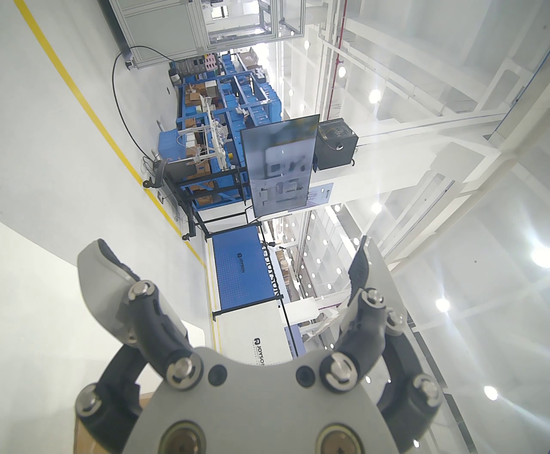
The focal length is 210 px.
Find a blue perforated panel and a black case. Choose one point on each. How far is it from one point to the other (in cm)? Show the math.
Blue perforated panel: pixel (239, 266), depth ≈ 368.9 cm
Black case: pixel (337, 144), depth ≈ 318.0 cm
Offset across the image ≈ 254.0 cm
Depth offset = 368.9 - 318.0 = 50.9 cm
Straight-line distance = √(offset across the image² + depth offset²) = √(254.0² + 50.9²) = 259.0 cm
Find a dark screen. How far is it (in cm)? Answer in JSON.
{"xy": [278, 167], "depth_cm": 252.7}
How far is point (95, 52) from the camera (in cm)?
150.1
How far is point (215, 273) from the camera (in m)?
3.673
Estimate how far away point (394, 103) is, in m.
4.070
